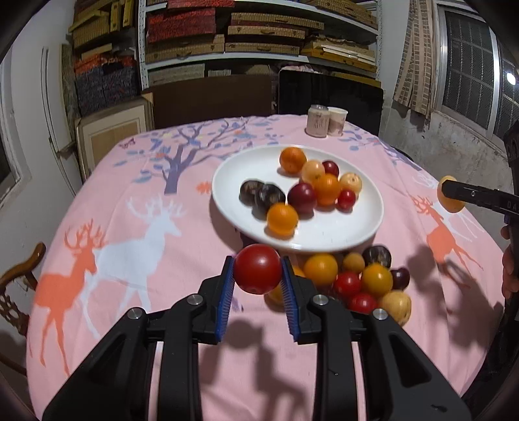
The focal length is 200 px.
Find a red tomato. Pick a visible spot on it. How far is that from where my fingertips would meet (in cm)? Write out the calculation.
Where the fingertips would meet: at (256, 265), depth ~ 13.1 cm
Red tomato: at (258, 271), depth ~ 10.4 cm
Forward = object depth - fingertip depth = 10.4 - 13.1 = -2.7 cm
Right of the fingertips ~ 0.1 cm
Down from the fingertips ~ -0.4 cm
Straight-line distance = sqrt(forward**2 + right**2 + down**2) = sqrt((-2.7)**2 + 0.1**2 + (-0.4)**2) = 2.7 cm
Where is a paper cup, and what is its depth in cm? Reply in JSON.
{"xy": [337, 114], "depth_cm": 50.7}
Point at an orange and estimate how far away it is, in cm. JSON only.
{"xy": [292, 158], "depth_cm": 32.1}
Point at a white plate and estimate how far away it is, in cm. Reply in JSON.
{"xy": [332, 231], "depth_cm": 24.6}
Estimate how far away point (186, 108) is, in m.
1.149
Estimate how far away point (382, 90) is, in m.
1.239
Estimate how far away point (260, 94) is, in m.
1.220
